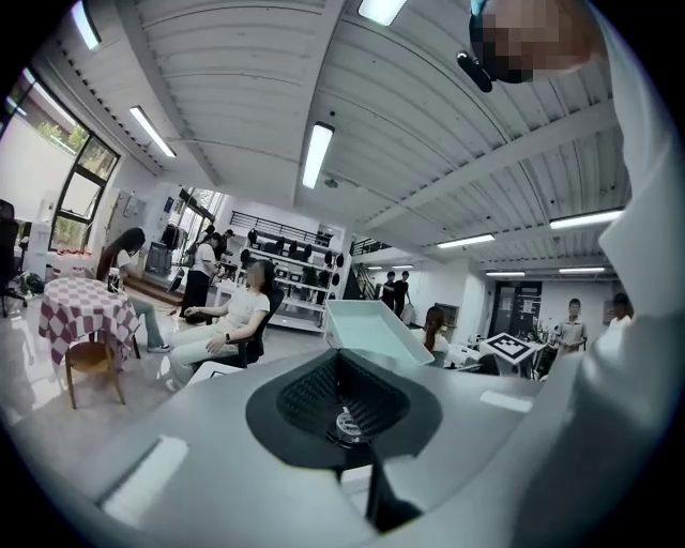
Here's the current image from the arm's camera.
The camera sees the spot at pixel (x=269, y=347) at a depth of 225 centimeters.
In camera coordinates, the spot at pixel (x=395, y=188) has a depth of 239 centimeters.
From where the picture was taken, the spot at pixel (x=446, y=275) is about 454 centimeters away.
The distance from the spot at pixel (x=446, y=275) to the spot at pixel (x=269, y=347) is 515 centimeters.
The spot at pixel (x=332, y=120) is at a depth of 140 centimeters.
Looking through the camera, the spot at pixel (x=417, y=250) is about 445 centimeters away.
Along the camera's viewing axis, the spot at pixel (x=421, y=158) is 165 centimeters out.
The distance from the camera to the spot at pixel (x=398, y=228) is 379 centimeters.
